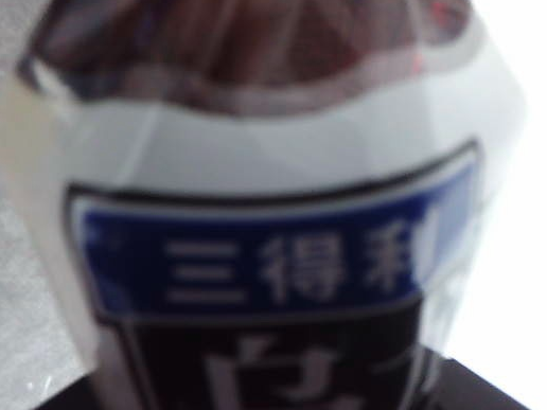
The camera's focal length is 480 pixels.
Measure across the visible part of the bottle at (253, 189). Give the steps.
True size ~ 23.2 cm
Endpoints: (11, 189), (495, 189)
Size in the image = 495 - 11 = 484 px
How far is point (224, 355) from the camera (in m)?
0.106
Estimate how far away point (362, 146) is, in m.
0.211
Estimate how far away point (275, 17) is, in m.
0.192
